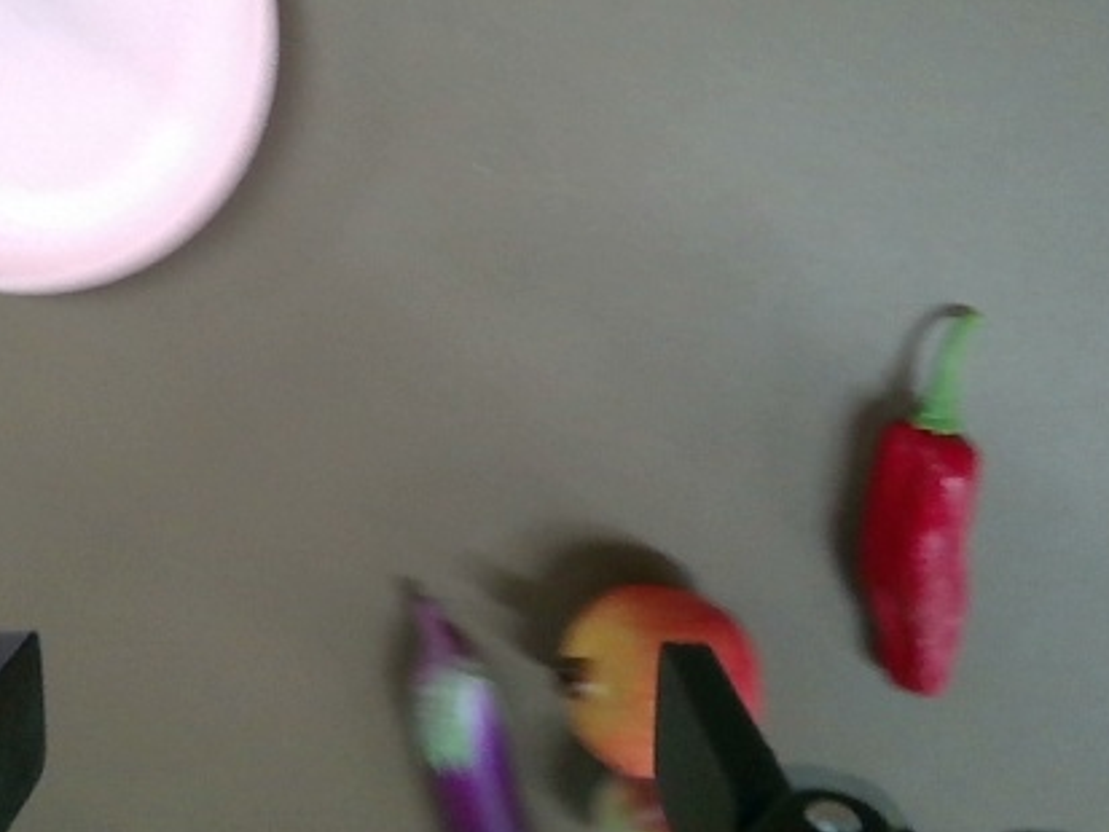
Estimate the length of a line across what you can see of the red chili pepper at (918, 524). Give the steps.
Actual span ≈ 13.9 cm
Opposite edges: (904, 686), (932, 371)
Apparent span = √((932 − 904)² + (686 − 371)²) = 316 px
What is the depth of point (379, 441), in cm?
44.3
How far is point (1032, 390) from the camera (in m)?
0.435
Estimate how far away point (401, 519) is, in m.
0.454
